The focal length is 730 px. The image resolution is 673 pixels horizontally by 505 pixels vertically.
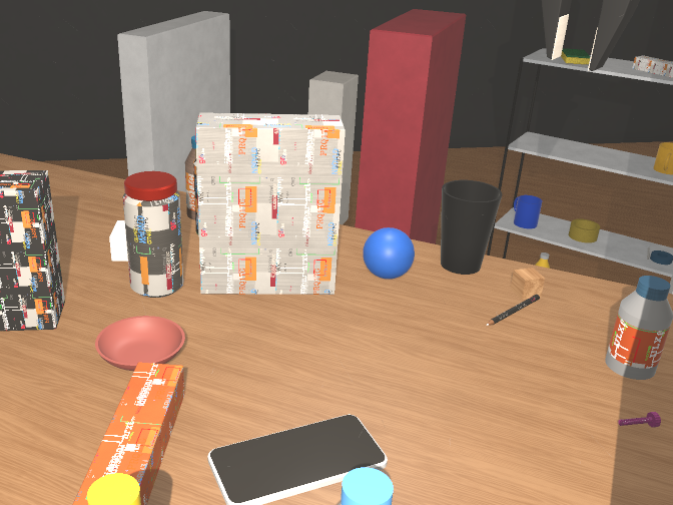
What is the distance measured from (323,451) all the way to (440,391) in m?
0.159

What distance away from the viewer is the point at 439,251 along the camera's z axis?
103.5cm

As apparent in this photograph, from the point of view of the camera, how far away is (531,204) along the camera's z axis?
2634mm

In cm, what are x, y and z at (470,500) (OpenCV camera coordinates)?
(11.2, 20.9, 62.0)

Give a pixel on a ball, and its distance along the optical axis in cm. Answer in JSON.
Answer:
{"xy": [389, 253], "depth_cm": 91.4}

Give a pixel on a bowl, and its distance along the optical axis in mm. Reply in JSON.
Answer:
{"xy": [139, 342], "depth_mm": 786}

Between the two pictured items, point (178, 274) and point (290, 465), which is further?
point (178, 274)

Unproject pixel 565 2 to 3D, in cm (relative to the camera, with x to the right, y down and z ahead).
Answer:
(20.6, -22.5, 66.8)

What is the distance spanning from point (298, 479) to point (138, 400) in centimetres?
16.2

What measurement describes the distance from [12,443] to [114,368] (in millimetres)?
134

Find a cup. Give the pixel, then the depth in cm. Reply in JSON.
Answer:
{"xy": [467, 223], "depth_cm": 93.7}

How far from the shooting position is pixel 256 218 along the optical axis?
0.853 meters

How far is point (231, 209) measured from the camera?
845 millimetres

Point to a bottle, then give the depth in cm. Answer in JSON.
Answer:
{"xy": [641, 330], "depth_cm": 76.6}

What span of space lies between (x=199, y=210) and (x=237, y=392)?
22.9cm

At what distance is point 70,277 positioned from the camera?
910mm

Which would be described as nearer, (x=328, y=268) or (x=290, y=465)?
(x=290, y=465)

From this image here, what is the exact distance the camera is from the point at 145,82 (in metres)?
2.207

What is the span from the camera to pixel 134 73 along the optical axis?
2208 millimetres

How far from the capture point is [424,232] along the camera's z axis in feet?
7.712
